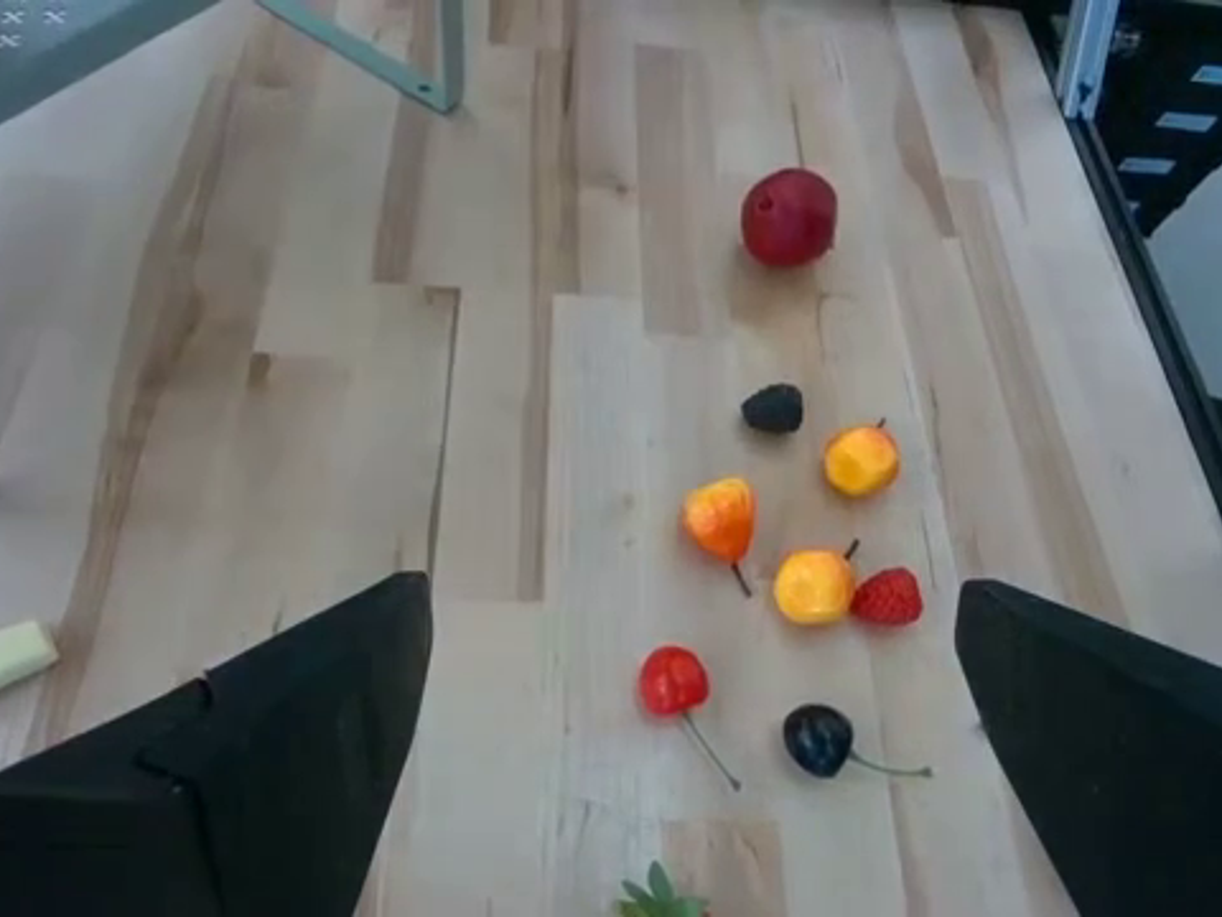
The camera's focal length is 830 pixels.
(1) Assuming the axes x right, y down, z forward, what is the location of the red apple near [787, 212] in inches relative to the camera?
Solution: (3.1, -4.7, 15.3)
